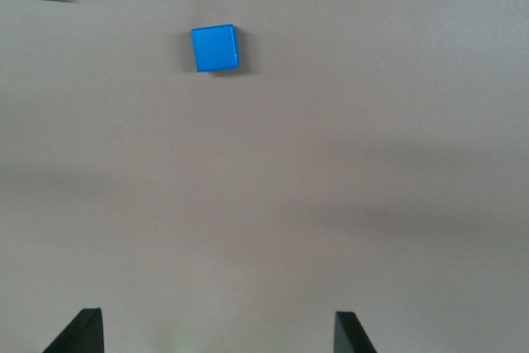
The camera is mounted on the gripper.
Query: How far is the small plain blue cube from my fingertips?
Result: 36.9 centimetres
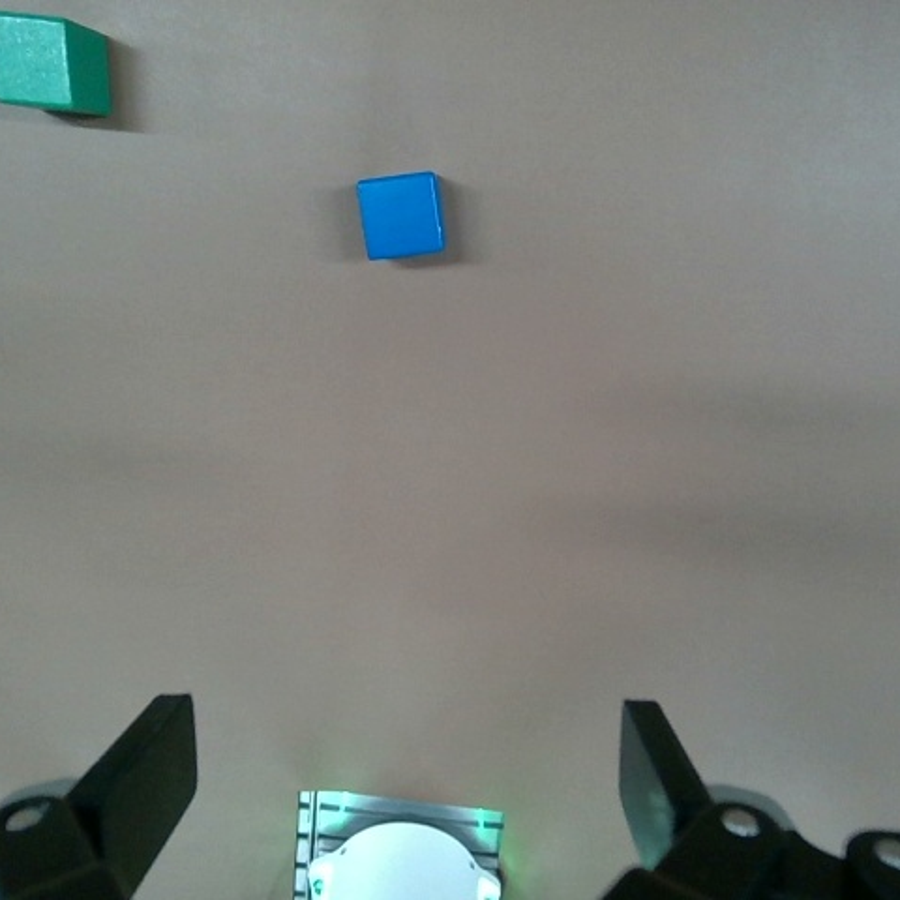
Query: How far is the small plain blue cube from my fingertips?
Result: 36.8 centimetres
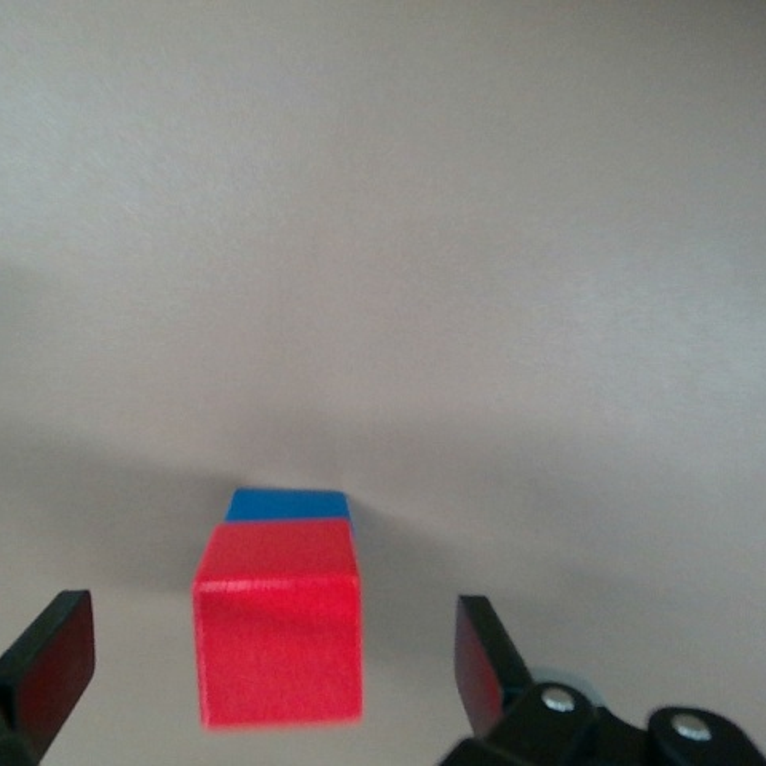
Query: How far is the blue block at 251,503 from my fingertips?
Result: 9.3 centimetres
